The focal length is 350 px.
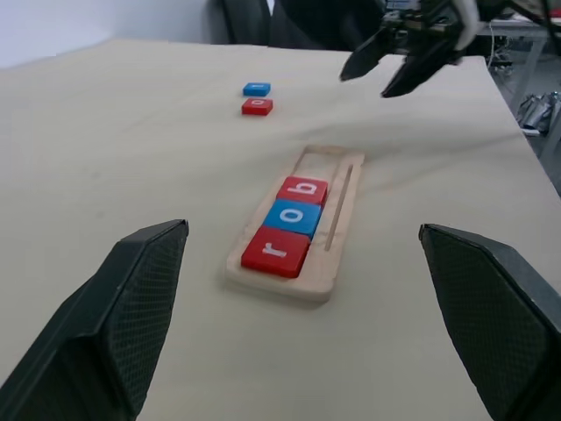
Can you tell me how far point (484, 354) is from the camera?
7.0 cm

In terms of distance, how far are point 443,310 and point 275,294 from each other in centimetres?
9.8

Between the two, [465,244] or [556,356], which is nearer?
[556,356]

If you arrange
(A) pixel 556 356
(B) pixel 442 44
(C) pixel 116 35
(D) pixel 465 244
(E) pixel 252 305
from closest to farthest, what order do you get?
(A) pixel 556 356 → (D) pixel 465 244 → (E) pixel 252 305 → (B) pixel 442 44 → (C) pixel 116 35

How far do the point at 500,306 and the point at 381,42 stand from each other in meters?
0.307

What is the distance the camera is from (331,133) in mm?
339

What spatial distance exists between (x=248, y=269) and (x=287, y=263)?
2.0 centimetres

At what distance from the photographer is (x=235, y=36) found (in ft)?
4.358

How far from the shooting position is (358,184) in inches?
10.29

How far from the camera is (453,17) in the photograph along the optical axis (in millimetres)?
256

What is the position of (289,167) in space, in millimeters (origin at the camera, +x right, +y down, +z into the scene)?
(8, -36, 274)

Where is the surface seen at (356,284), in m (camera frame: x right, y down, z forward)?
(0.040, 0.038, 0.181)

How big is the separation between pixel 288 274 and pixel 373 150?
18.1 centimetres

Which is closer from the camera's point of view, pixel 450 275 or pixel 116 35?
pixel 450 275

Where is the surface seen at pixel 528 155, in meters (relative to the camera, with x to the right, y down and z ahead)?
(0.220, -0.051, 0.302)

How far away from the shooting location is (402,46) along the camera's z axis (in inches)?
11.67

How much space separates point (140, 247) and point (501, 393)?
7.7cm

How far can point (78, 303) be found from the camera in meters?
0.060

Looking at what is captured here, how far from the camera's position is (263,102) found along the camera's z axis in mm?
396

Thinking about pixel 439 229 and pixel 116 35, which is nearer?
pixel 439 229

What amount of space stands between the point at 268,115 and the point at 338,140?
9.8 centimetres

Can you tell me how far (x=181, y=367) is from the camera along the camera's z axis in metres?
0.125

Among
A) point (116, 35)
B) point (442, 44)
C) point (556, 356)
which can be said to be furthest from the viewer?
point (116, 35)
